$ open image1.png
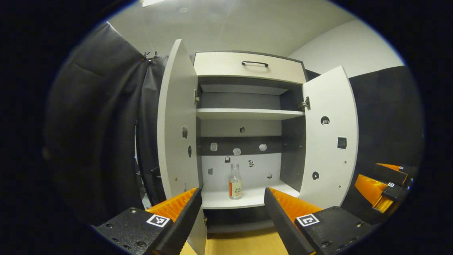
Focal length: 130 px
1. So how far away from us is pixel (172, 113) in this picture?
about 8.8 inches
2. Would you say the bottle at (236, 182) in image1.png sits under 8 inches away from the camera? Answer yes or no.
no
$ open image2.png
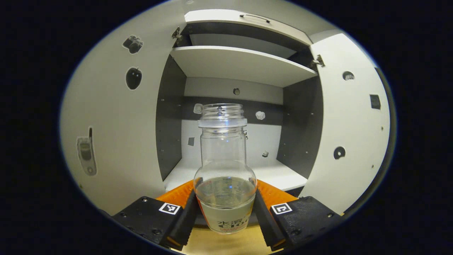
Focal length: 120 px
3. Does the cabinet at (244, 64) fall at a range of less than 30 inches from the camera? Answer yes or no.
yes
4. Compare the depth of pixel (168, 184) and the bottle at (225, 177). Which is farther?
pixel (168, 184)
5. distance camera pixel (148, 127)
about 7.4 inches
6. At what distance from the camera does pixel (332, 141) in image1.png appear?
about 12.2 inches
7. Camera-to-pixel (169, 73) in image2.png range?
about 10.6 inches
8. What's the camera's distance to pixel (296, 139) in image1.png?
about 22.0 inches
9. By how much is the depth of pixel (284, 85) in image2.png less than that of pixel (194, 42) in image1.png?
51.1 inches
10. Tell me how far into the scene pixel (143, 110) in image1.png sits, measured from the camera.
about 28.0 inches
